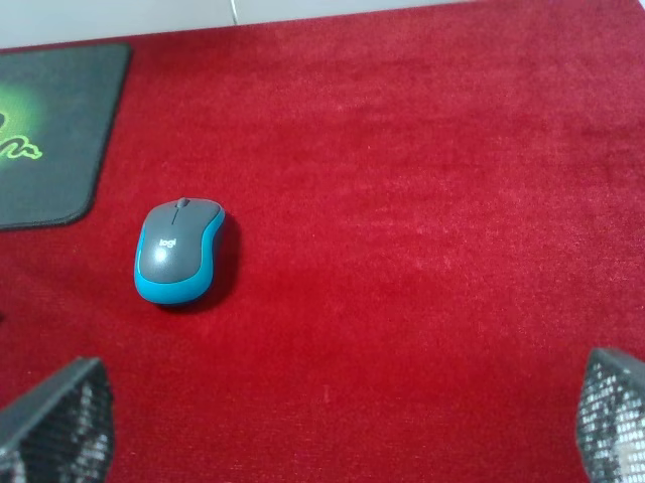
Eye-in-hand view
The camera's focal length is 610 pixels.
Check whether the distance from the camera to the point at <129, 20> is below 30 cm. Reply YES or NO. NO.
Check whether the distance from the camera to the point at <619, 297> is below 20 cm. Reply YES or NO. NO.
Check whether the distance from the camera to the point at <470, 310> is below 18 cm. Reply YES or NO. NO.
Check whether the distance from the camera to the point at <480, 389> is below 20 cm. Reply YES or NO. NO.
Check whether the distance from the camera to the point at <229, 321> is below 26 cm. Reply YES or NO. NO.
